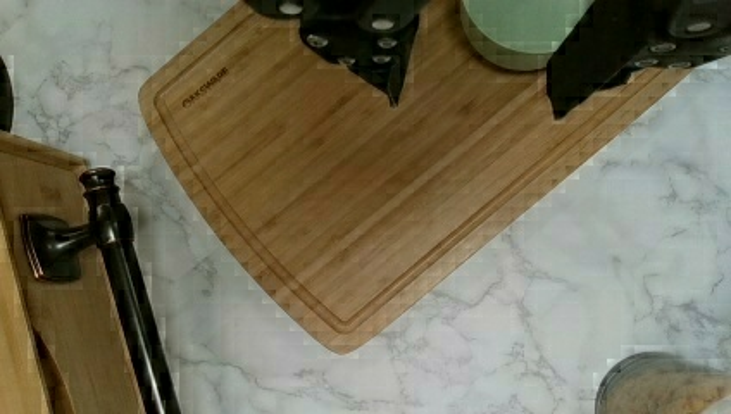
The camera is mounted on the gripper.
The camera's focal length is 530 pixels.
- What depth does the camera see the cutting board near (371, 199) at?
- 44.1 cm
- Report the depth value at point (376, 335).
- 44.4 cm
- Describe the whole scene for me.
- A wooden board with a groove near its edge lies on a pale, grey-veined surface, with part of a light green round object at the top. Two black gripper fingers reach in from the top edge. On the left is a dark metal bar mounted on a wooden piece, and a round, clear-looking container is partly visible at the bottom right.
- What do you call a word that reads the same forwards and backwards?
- A word that reads the same in both directions is called a palindrome.
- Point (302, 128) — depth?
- 45.4 cm
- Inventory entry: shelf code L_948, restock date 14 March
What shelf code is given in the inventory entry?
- L_948
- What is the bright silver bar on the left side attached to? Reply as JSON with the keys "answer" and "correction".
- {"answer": "a wooden piece", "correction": "The bar is dark, nearly black, not bright silver."}
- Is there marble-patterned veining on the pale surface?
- Yes, the pale surface has grey marble-like veins running across it.
